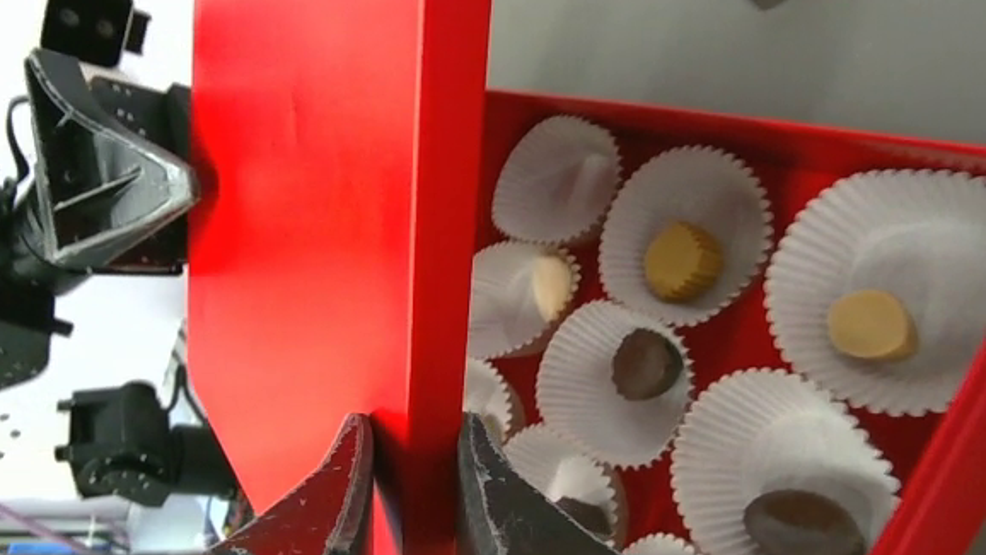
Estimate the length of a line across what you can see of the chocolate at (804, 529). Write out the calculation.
Actual span ≈ 3.5 cm
Opposite edges: (746, 529), (858, 529)
Span in pixels = 858 − 746 = 112 px
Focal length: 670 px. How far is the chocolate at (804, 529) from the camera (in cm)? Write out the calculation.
Depth = focal length × actual span / span in pixels = 670 × 3.5 / 112 = 20.9 cm
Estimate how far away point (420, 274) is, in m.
0.11
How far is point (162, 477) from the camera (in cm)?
53.8
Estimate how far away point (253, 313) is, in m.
0.22
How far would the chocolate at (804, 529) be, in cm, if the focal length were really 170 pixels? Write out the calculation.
Depth = focal length × actual span / span in pixels = 170 × 3.5 / 112 = 5.3 cm
